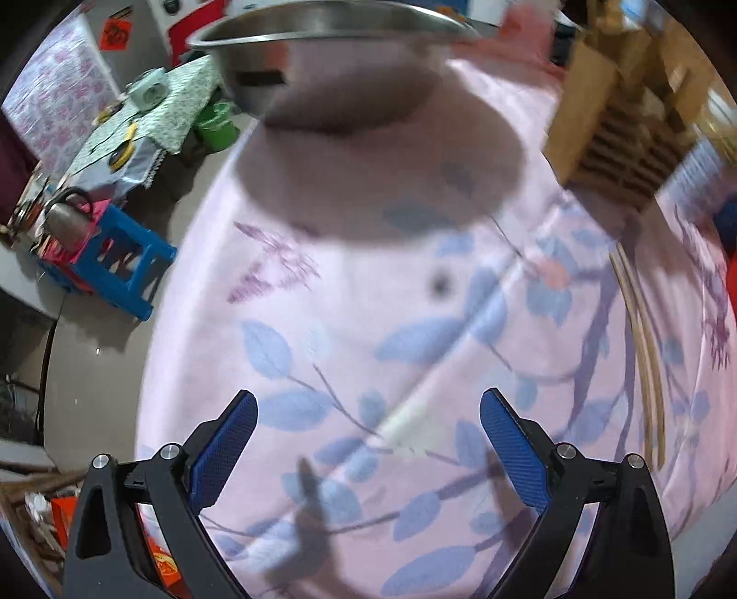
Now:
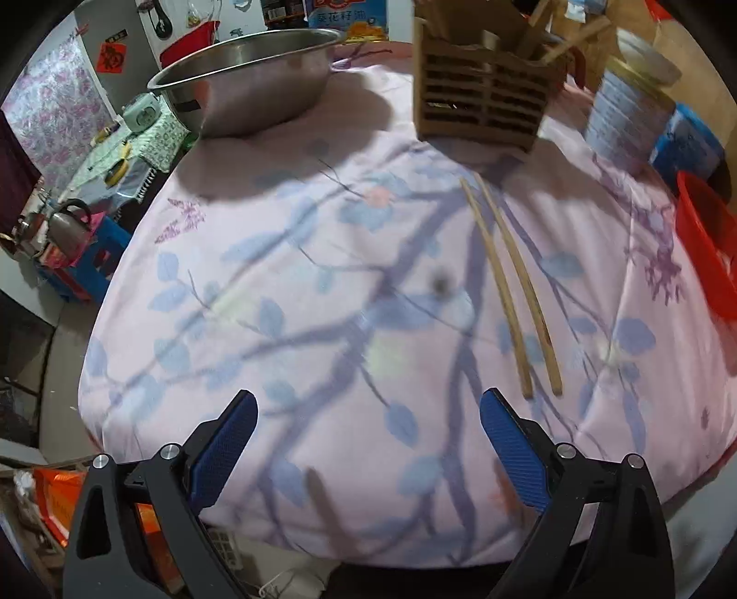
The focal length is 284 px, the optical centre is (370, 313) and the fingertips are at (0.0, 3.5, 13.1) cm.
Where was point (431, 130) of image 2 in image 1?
[577, 180]
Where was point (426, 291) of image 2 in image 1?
[603, 398]
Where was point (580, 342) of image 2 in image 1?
[676, 424]
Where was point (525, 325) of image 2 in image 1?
[654, 416]
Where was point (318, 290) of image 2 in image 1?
[521, 407]
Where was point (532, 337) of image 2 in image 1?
[655, 427]
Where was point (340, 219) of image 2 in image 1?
[530, 307]
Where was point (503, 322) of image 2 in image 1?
[642, 416]
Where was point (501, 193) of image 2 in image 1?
[636, 270]
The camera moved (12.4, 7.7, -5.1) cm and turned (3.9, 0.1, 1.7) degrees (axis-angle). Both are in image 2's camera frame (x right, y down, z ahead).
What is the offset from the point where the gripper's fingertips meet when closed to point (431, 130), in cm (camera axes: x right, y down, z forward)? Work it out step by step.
Match in image 1: (577, 180)
Lens distortion: too large to triangulate
Depth ≈ 25.1 cm
Right of the camera ≈ 6.5 cm
Down from the camera ≈ -19.5 cm
Offset = (right, down, depth) − fingertips = (6.5, -19.5, 25.1) − (0.0, 3.5, 13.1) = (6.5, -23.0, 12.0) cm
Between the fingers? no
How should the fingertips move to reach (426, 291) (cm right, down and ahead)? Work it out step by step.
Match in image 1: (603, 398)
Lens distortion: too large to triangulate
Depth ≈ 18.7 cm
Right of the camera = (x − centre x) × depth ÷ focal length = (426 − 370) × 18.7 ÷ 284 = 3.7 cm
Down from the camera = (y − centre y) × depth ÷ focal length = (291 − 313) × 18.7 ÷ 284 = -1.4 cm
Offset = (right, down, depth) − fingertips = (3.7, -1.4, 18.7) − (0.0, 3.5, 13.1) = (3.7, -4.9, 5.6) cm
Between the fingers? no
